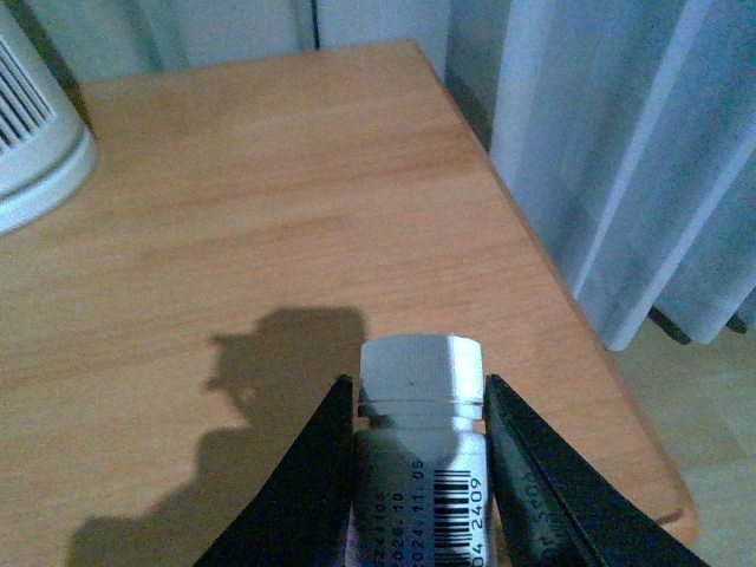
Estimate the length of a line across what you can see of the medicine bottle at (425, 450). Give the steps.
Actual size ≈ 2.4 cm
Opposite edges: (356, 450), (486, 450)
Size in pixels = 486 - 356 = 130 px
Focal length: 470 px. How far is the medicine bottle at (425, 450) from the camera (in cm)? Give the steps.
Depth = focal length · actual size / size in pixels = 470 · 2.4 / 130 = 8.7 cm
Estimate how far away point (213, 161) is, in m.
0.300
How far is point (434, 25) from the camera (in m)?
0.425
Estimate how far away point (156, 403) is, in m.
0.190
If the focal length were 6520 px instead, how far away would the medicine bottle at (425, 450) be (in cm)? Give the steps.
Depth = focal length · actual size / size in pixels = 6520 · 2.4 / 130 = 120.4 cm
